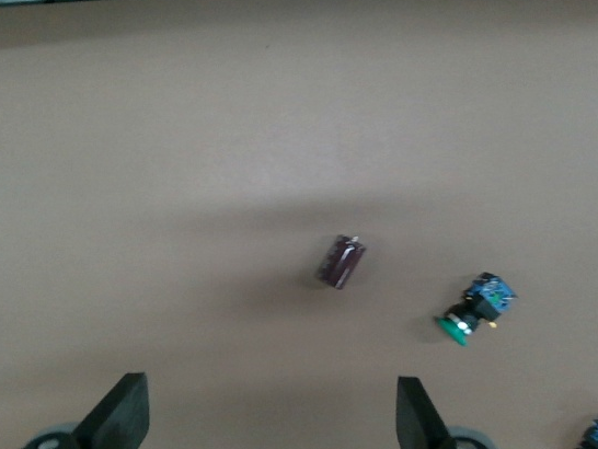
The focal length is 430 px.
range to the surface at 581,163: 17.6in
distance camera to the surface at 149,276: 18.2in
the surface at 149,276 ↔ the surface at 447,182 distance: 13.3in
range to the surface at 518,334: 18.3in
measured distance the surface at 543,58 to the surface at 518,334: 11.7in
distance the surface at 208,149 to the surface at 581,163: 15.6in
